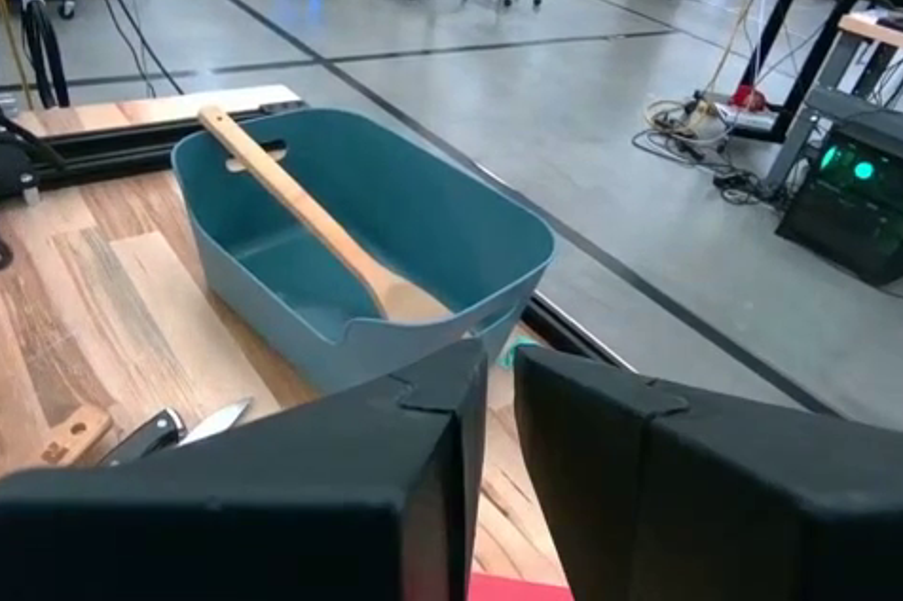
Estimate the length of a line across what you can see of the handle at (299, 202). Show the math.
Real size ≈ 20.6 cm
Edge pixels: (207, 106), (384, 291)
Size in the image = sqrt((384 - 207)^2 + (291 - 106)^2) = 256 px
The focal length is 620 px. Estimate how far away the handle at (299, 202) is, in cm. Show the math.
Depth = focal length * real size / size in the image = 620 * 20.6 / 256 = 49.9 cm
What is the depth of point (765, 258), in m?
2.50
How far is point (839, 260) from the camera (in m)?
2.56
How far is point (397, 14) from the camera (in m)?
4.36
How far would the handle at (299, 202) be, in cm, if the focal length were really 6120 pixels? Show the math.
Depth = focal length * real size / size in the image = 6120 * 20.6 / 256 = 492.5 cm
